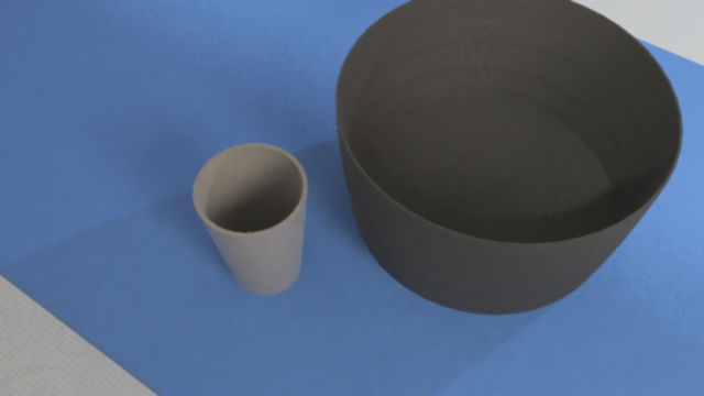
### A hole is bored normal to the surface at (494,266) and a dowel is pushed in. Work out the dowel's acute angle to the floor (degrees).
4

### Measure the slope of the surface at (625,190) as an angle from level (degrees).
83

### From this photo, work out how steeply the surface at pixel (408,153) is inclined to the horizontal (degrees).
0

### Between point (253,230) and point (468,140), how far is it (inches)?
8.0

